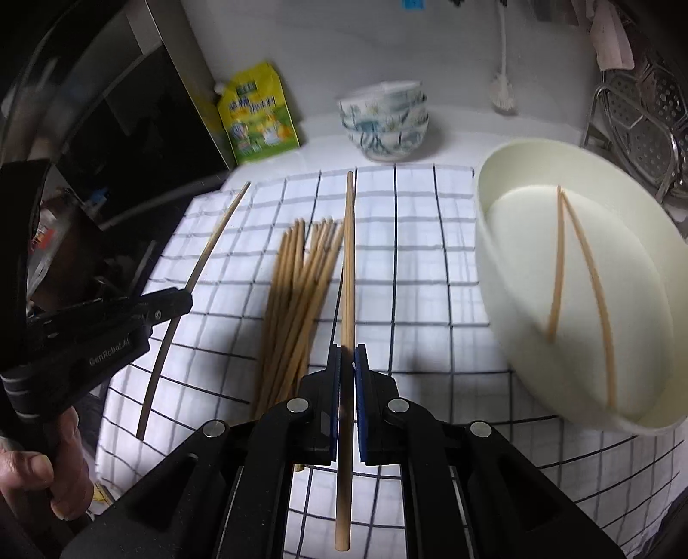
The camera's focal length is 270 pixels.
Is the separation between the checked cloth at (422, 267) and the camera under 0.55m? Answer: Yes.
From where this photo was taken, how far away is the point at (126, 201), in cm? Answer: 46.3cm.
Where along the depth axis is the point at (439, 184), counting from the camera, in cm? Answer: 27.4cm.
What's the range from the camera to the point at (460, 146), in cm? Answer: 33.2cm.
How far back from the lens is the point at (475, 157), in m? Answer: 0.312m.
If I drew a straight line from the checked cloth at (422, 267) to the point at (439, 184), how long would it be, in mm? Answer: 118mm.
